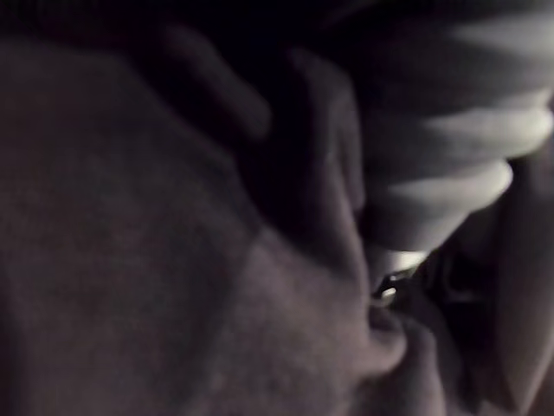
I'd like the distance from the camera to the surface at (x=171, y=371). Answer in a sentence.
Answer: The camera's distance to the surface at (x=171, y=371) comes out to 4.2 centimetres.
Need depth of the surface at (x=132, y=100) from the camera. Answer in a sentence.
Answer: From where the picture was taken, the surface at (x=132, y=100) is about 5.7 centimetres away.
Depth to the surface at (x=500, y=108), please. Answer in a sentence.
Answer: In this image, the depth of the surface at (x=500, y=108) is roughly 5.8 centimetres.
How much distance separates the camera from the surface at (x=311, y=360)? Answer in a sentence.
Answer: Along the camera's viewing axis, the surface at (x=311, y=360) is 4.9 centimetres out.
What's the range from the camera to the surface at (x=92, y=129)? Answer in a sentence.
Answer: Seen from the camera, the surface at (x=92, y=129) lies at a depth of 5.0 centimetres.
What is the true 3D distance from the surface at (x=132, y=100) to the surface at (x=311, y=360)? Answer in a sentence.
Answer: As the crow flies, the surface at (x=132, y=100) to the surface at (x=311, y=360) is 6.5 centimetres.
How far apart are the surface at (x=106, y=270) and the surface at (x=171, y=371) in real space, point to point? Answer in a sentence.
Answer: The 3D distance between the surface at (x=106, y=270) and the surface at (x=171, y=371) comes to 1.9 centimetres.
Please report the distance between the lens and the surface at (x=106, y=270). Answer in a sentence.
Answer: Seen from the camera, the surface at (x=106, y=270) lies at a depth of 4.2 centimetres.
